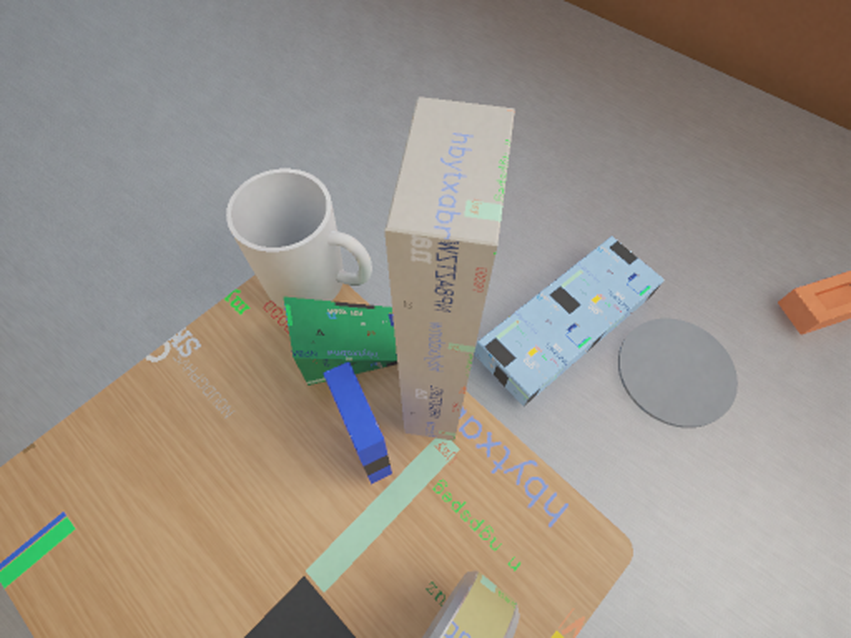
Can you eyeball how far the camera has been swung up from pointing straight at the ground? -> around 27°
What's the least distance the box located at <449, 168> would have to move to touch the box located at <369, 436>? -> around 20 millimeters
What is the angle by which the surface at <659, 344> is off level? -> around 0°
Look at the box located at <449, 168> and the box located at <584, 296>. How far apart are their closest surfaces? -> around 10 millimeters
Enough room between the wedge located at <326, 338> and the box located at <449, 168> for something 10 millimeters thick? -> no
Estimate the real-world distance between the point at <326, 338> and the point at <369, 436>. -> around 112 millimeters
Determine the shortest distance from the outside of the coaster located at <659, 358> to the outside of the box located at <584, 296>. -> around 11 millimeters
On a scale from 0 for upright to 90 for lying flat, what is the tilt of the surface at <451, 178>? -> around 90°
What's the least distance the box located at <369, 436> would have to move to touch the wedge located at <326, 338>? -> around 31 millimeters
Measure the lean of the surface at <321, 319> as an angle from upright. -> around 56°
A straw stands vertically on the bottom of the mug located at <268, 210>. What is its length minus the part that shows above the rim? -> around 85 millimeters
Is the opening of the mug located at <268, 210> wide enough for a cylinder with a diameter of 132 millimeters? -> no
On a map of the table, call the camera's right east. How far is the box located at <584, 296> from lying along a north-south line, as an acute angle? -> around 49°
